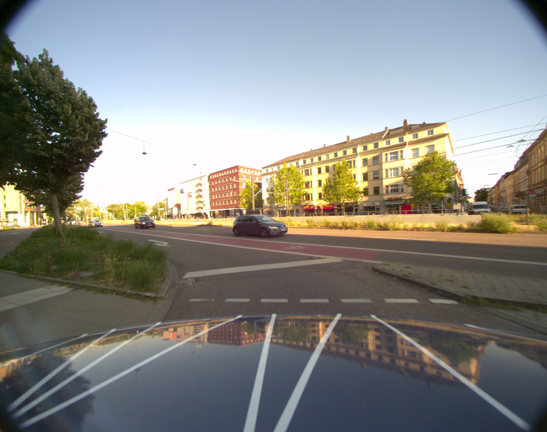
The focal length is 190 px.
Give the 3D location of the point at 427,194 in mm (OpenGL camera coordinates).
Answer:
(27078, 4123, -33943)

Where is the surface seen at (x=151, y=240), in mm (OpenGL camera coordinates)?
(-9176, -1678, -14305)

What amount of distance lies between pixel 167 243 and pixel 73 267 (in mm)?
7089

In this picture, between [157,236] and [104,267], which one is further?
[157,236]

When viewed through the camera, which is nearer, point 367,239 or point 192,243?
point 367,239

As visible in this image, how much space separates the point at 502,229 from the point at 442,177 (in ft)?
86.3

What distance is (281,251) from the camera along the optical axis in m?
8.18

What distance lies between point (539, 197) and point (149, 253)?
202 ft

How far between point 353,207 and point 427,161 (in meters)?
17.4

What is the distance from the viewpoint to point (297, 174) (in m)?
47.9

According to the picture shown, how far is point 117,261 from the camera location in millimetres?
6718

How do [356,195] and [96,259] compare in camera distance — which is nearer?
[96,259]

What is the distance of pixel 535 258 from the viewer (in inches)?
221

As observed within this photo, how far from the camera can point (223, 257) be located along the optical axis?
7808 mm

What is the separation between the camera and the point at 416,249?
7405 mm

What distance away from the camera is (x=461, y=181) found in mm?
77701

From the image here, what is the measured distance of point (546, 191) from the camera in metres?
31.6

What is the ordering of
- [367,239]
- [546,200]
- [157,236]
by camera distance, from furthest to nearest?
[546,200]
[157,236]
[367,239]

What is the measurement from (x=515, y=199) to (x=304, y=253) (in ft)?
261

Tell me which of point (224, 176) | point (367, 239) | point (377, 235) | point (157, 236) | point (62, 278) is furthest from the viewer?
point (224, 176)

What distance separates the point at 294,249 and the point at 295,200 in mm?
44008

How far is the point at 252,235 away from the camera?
40.3 ft

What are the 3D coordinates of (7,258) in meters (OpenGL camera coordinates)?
(-9.98, -1.50, -7.18)
